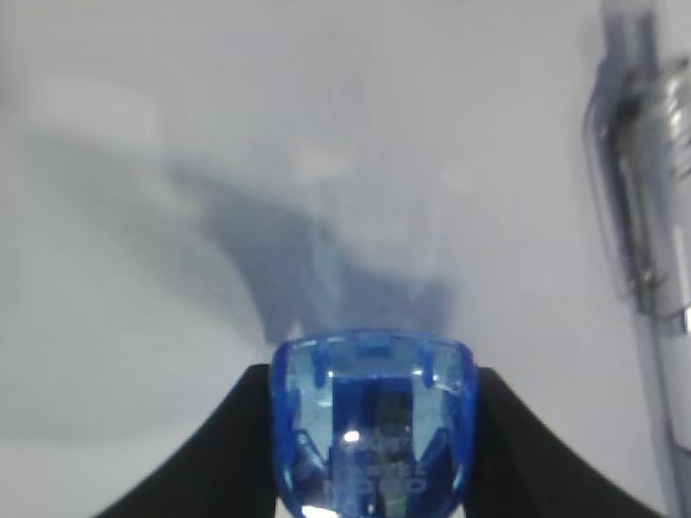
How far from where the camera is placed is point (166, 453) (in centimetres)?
14.3

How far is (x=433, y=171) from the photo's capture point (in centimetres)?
11.7

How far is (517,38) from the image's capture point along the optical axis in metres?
0.11

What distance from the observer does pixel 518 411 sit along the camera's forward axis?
98mm

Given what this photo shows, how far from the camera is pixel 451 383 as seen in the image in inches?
4.18

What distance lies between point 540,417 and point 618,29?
85 millimetres

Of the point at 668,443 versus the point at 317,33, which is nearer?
the point at 317,33

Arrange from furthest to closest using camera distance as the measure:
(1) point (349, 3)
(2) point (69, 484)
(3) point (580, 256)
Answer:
(2) point (69, 484)
(3) point (580, 256)
(1) point (349, 3)

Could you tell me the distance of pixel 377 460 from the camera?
4.18 inches

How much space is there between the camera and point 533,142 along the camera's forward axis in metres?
0.12

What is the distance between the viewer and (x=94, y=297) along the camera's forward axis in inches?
5.02

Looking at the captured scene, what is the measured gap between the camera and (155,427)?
140 millimetres

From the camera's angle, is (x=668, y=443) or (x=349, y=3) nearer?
(x=349, y=3)

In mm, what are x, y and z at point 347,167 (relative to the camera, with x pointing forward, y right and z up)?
(117, 0, 18)

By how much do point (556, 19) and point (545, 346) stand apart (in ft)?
0.22

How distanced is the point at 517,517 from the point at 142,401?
0.09 m

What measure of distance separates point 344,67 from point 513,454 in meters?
0.07

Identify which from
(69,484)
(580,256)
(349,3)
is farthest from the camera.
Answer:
(69,484)

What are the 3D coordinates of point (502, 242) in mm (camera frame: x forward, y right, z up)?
(124, 32, 3)

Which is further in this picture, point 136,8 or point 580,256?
point 580,256

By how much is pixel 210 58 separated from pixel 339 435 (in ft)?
0.23

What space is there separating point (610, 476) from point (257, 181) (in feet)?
0.36

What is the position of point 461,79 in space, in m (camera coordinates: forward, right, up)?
(0.111, 0.021, 0.033)
